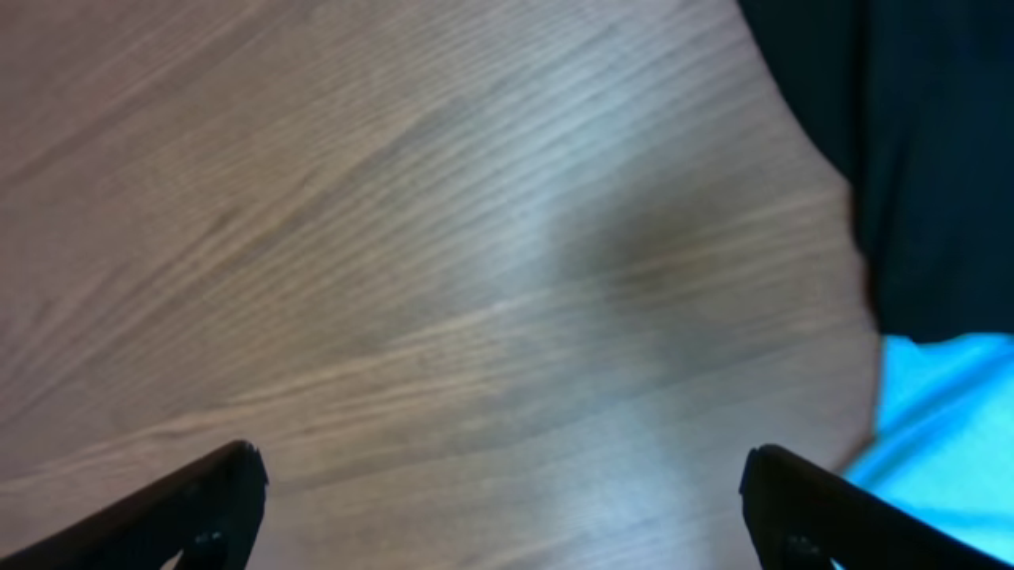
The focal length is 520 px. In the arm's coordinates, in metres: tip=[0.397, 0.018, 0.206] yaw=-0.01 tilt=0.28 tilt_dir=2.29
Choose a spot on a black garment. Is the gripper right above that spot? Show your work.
Black garment: at (892, 68)
Where the gripper would land: (574, 264)
Gap right in the image ≈ 0.140 m
Gap up in the image ≈ 0.098 m
Image right, in the arm's axes = (cos(yaw), sin(yaw)) = (cos(-0.01), sin(-0.01)) = (1.000, -0.010)
Image up, in the arm's axes = (-sin(yaw), cos(yaw)) = (0.010, 1.000)
Move = gap right × image right + gap up × image up = 0.140 × (1.000, -0.010) + 0.098 × (0.010, 1.000) = (0.141, 0.097) m
New position = tip + move = (0.397, 0.018) + (0.141, 0.097) = (0.538, 0.115) m
Length of the move = √(0.141² + 0.097²) = 0.171 m
Lined up (within 0.02 m)? 0.171 ≥ 0.02, so no
